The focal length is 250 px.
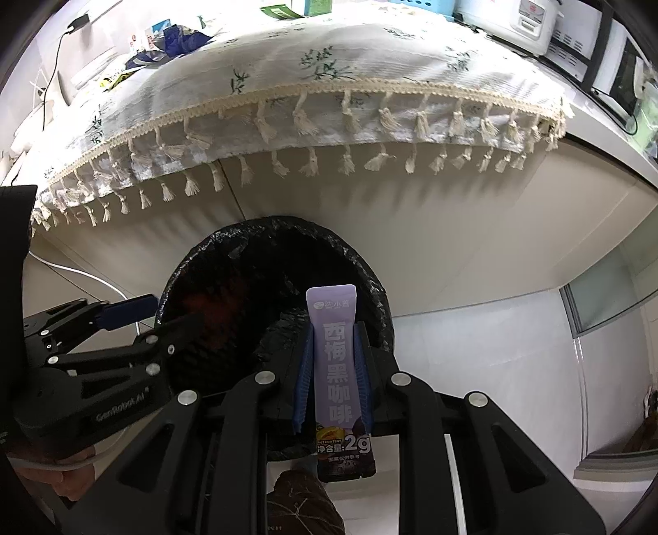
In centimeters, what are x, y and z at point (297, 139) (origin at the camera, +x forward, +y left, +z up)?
(17.9, 2.9, 10.1)

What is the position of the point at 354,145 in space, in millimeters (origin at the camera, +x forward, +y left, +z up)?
(195, -16, 102)

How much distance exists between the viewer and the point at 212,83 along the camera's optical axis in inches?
4.99

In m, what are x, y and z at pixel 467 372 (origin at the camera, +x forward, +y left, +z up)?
(0.804, -0.497, -0.393)

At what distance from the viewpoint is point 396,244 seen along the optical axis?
393mm

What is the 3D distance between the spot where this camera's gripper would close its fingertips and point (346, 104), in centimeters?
15.2

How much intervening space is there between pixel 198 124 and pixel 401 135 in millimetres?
160

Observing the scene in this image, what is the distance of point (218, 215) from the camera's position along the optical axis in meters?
0.288

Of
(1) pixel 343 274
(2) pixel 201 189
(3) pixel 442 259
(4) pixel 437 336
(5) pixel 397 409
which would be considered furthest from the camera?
(4) pixel 437 336

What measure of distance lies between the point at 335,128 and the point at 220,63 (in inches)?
4.01

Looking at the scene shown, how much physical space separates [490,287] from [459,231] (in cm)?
42.1

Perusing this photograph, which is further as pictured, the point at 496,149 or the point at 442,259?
the point at 442,259

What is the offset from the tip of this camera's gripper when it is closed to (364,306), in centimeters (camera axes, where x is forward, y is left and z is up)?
(16.2, -3.2, -0.8)

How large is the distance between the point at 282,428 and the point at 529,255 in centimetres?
65.5

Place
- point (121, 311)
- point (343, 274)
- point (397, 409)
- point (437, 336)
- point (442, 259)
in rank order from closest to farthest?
point (397, 409) < point (121, 311) < point (343, 274) < point (442, 259) < point (437, 336)

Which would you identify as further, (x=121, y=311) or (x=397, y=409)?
(x=121, y=311)

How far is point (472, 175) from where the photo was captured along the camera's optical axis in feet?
0.847

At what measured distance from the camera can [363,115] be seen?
16.3cm

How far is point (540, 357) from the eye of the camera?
79.6 cm

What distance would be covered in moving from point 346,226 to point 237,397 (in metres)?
0.294

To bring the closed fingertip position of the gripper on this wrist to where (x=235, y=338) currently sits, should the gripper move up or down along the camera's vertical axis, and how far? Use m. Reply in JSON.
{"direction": "down", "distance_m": 0.086}

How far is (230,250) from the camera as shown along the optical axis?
302 millimetres

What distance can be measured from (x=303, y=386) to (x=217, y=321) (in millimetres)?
329

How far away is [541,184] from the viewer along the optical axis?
26.4 centimetres

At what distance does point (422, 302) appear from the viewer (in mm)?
684

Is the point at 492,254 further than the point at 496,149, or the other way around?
the point at 492,254

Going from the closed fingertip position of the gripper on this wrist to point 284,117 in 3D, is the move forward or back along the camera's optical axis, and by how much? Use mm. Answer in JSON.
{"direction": "forward", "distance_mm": 30}
